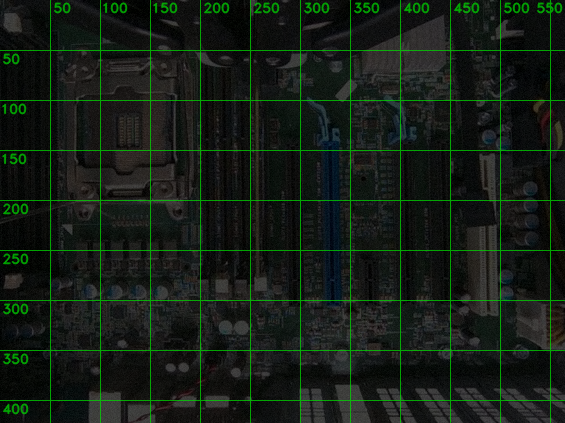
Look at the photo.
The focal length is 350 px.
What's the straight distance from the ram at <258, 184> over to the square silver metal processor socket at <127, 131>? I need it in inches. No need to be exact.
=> Roughly 3 inches.
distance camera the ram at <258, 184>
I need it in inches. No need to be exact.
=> Roughly 7 inches.
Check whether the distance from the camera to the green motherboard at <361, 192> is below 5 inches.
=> No.
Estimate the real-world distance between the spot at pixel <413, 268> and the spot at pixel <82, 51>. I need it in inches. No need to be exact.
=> Roughly 9 inches.
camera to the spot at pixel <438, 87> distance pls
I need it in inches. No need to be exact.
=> Roughly 8 inches.
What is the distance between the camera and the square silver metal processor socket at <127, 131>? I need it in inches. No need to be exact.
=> Roughly 8 inches.
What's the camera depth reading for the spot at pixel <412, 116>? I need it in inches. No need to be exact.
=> Roughly 8 inches.
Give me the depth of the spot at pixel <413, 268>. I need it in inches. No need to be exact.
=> Roughly 8 inches.
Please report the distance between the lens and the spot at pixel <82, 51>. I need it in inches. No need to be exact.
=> Roughly 8 inches.
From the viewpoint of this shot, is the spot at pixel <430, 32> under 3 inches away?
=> No.
